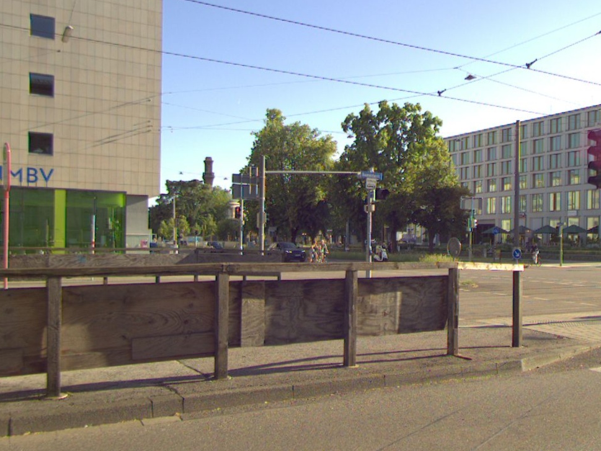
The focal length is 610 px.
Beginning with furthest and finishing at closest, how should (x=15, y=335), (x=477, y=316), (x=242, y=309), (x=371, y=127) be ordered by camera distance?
(x=371, y=127)
(x=477, y=316)
(x=242, y=309)
(x=15, y=335)

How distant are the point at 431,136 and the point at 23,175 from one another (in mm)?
46767

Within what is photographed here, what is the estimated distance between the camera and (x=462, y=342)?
778 centimetres

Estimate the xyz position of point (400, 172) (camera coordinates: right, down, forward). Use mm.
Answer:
(10343, -5180, 62015)

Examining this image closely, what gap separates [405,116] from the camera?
6661 cm

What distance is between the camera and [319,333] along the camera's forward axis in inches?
251

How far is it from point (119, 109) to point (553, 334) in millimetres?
34861

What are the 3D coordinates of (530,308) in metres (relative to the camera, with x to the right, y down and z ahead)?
(4.83, 1.66, 12.44)

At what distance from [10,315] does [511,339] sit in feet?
19.6

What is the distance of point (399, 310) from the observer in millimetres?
6824

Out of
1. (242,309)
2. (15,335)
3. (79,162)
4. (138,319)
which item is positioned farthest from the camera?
(79,162)

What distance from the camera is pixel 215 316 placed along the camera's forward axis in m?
5.77

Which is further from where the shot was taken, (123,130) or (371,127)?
(371,127)

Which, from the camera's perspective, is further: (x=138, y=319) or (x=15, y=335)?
(x=138, y=319)

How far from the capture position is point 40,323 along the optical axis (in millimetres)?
5204

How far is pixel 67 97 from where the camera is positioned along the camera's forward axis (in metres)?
37.8

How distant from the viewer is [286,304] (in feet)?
20.5

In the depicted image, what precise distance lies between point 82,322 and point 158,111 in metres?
36.4

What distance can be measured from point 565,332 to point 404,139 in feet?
193

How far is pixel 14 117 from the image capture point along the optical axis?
36.6 meters

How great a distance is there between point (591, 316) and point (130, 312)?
839 centimetres

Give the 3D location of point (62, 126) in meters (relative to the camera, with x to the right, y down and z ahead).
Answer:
(-14.04, -5.62, 37.59)

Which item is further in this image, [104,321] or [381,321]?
[381,321]
